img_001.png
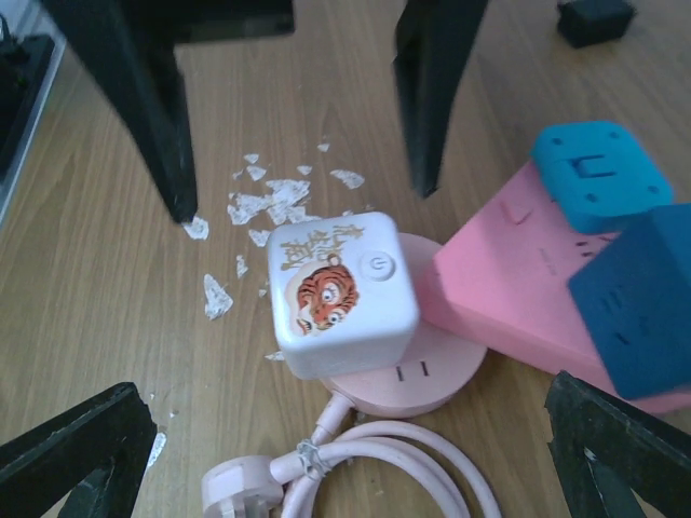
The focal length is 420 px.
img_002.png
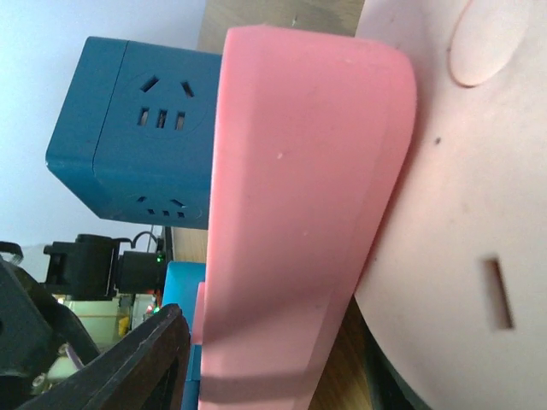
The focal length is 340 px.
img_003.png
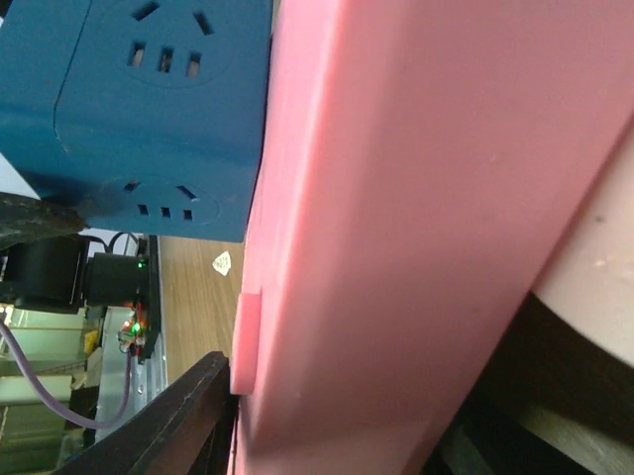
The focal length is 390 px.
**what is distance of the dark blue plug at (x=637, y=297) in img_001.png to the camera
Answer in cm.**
15.9 cm

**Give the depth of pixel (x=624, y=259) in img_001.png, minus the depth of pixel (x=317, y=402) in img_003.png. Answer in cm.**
10.7 cm

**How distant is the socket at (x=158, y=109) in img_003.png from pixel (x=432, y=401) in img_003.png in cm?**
8.1 cm

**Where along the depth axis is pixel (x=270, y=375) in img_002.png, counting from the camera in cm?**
8.2 cm

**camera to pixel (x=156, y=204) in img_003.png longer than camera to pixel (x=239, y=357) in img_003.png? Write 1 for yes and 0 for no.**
1

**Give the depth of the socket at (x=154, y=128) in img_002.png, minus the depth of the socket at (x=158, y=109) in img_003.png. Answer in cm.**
2.7 cm

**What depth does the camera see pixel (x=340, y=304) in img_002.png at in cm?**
6.9 cm

